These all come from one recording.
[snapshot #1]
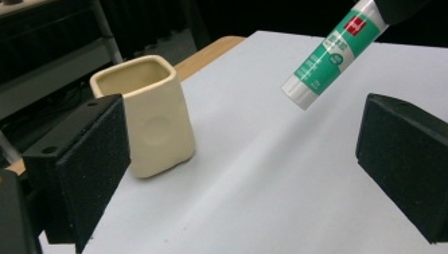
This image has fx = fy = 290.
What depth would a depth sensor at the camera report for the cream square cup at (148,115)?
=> 28.1 centimetres
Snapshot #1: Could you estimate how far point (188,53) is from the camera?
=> 231.8 centimetres
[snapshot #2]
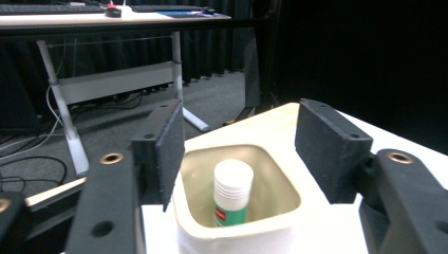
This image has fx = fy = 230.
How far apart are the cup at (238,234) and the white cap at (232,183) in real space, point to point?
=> 4.1 centimetres
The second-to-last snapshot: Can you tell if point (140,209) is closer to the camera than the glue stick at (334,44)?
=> No
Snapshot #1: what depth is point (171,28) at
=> 262.3 centimetres
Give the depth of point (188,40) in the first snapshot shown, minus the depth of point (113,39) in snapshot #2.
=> 83.9 centimetres
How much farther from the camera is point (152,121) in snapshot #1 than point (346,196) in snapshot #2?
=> 20.1 centimetres
